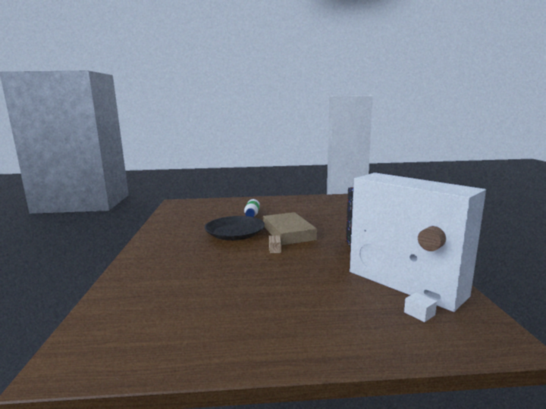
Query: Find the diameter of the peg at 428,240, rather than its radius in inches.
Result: 1.6 inches
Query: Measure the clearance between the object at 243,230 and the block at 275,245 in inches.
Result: 2.3 inches
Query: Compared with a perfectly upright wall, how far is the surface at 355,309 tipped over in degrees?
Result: 90 degrees
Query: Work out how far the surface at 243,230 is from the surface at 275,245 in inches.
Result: 7.2 inches
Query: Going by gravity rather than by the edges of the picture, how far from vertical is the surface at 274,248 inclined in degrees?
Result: 0 degrees
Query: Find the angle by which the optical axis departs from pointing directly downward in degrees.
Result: 74 degrees
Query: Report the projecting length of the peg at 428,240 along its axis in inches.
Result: 0.9 inches
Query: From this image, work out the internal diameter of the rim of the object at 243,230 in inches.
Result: 6.4 inches
